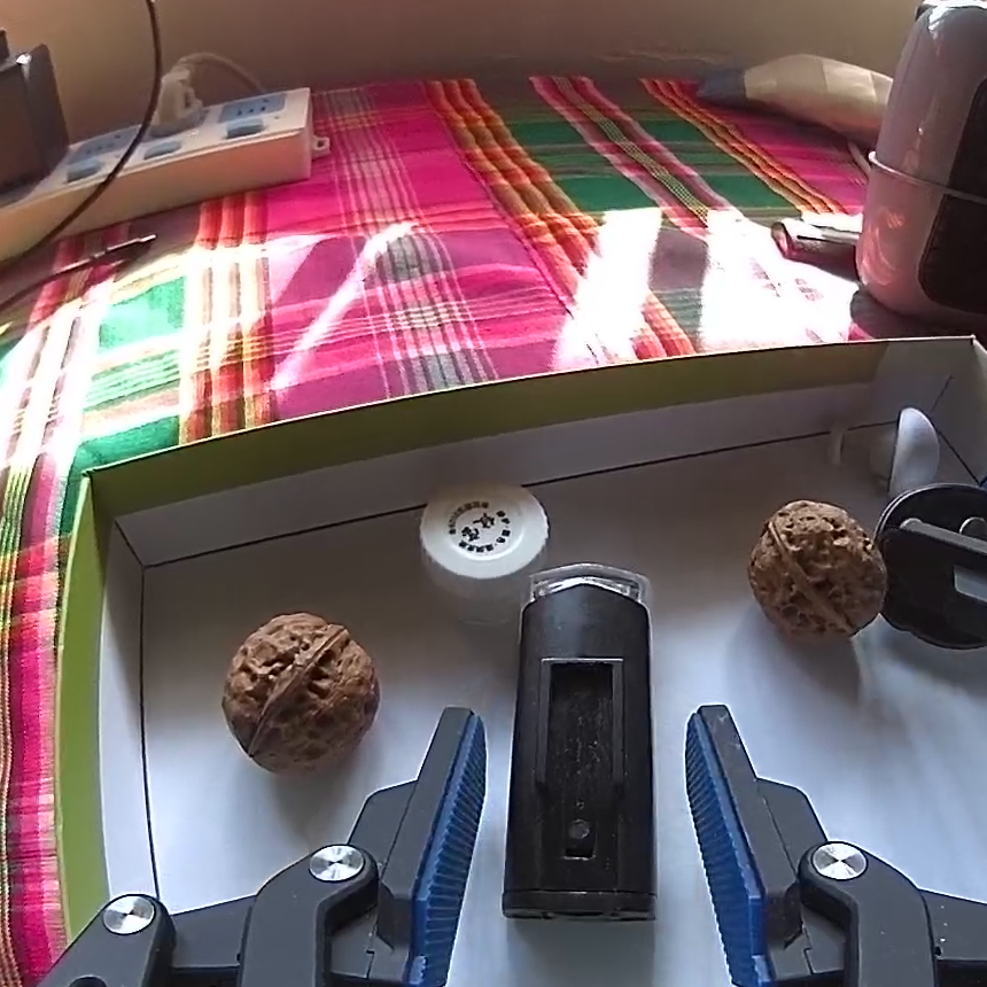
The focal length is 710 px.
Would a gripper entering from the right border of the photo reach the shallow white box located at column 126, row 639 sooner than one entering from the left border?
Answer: No
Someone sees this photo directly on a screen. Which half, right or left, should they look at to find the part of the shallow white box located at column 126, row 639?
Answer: Left
